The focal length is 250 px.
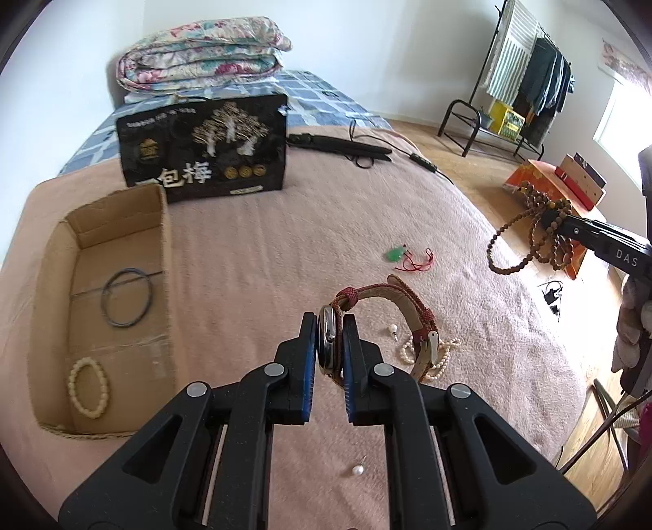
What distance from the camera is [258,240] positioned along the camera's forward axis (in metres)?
0.293

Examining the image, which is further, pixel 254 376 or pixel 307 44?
pixel 307 44

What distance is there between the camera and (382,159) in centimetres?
47.9

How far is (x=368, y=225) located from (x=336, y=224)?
0.047 meters

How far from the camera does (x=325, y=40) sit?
112.3cm

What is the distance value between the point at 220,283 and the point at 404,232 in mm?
254

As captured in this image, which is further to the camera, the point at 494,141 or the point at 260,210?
the point at 494,141

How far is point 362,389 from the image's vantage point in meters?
0.072

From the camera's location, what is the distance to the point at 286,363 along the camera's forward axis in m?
0.085

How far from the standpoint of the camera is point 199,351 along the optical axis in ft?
0.646

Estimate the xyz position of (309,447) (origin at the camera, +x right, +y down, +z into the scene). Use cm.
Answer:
(-1.4, 15.6, 16.3)

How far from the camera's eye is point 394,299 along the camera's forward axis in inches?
4.70

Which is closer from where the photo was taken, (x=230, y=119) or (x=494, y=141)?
(x=230, y=119)

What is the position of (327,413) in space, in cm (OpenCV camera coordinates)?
(0.0, 13.3, 18.5)

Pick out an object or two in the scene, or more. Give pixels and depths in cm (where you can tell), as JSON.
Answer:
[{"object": "red strap", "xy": [412, 312], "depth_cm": 11.6}, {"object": "clothes rack", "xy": [525, 82]}, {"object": "dark bangle", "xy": [128, 297]}, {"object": "pearl strand", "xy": [446, 347]}, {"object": "open cardboard box", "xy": [162, 253]}, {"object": "black snack bag", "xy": [203, 153], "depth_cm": 28.1}]

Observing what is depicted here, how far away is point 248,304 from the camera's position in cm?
23.8

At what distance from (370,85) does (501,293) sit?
5.659 feet

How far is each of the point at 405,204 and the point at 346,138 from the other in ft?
0.747
